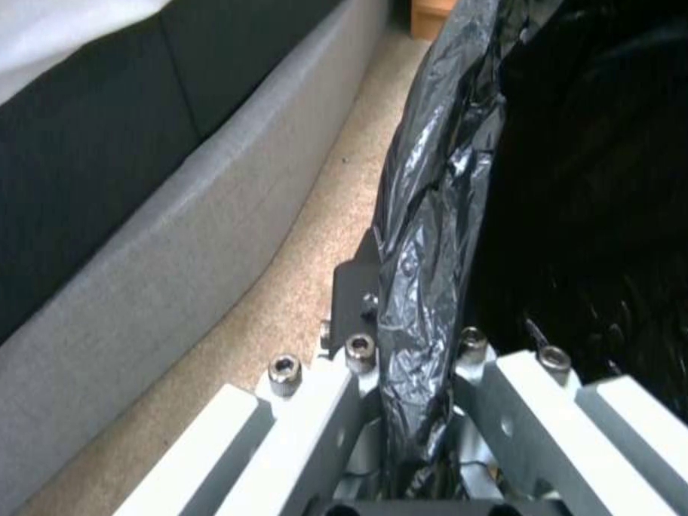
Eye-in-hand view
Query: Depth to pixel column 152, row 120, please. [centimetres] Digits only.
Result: 37.3
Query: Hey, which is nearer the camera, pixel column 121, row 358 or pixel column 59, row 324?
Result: pixel column 59, row 324
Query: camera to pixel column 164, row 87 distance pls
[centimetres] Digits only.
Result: 37.6
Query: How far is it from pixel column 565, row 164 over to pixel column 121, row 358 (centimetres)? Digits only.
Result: 45.7
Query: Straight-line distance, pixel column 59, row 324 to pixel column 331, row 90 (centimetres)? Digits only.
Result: 48.4
